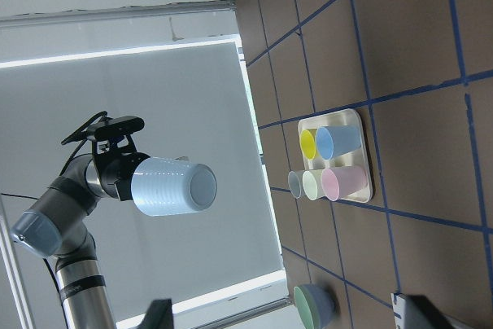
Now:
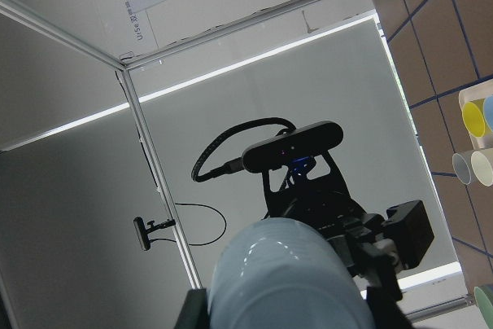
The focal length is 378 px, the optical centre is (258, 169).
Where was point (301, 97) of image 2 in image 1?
[158, 101]
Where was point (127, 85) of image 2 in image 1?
out of view
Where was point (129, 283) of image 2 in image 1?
out of view
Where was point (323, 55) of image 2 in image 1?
[185, 65]
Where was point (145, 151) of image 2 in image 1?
out of view
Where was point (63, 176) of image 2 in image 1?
out of view
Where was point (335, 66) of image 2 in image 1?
[196, 78]
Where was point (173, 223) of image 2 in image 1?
out of view
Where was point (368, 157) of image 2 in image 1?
[216, 169]
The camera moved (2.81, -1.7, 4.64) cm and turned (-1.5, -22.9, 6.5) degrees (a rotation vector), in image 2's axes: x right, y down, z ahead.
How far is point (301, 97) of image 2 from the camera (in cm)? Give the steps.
Match in image 1: (158, 101)
Lens distortion: small
Without the rotation = (158, 101) rotated by (1.5, 22.9, -6.5) degrees = (304, 96)
Parallax in x = 304 - 301 = 3 px, too small to triangulate
Depth by eye ≈ 245.0 cm
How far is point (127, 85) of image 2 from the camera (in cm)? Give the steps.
Match in image 1: out of view, so can't triangulate
Depth by eye ≈ 133.1 cm
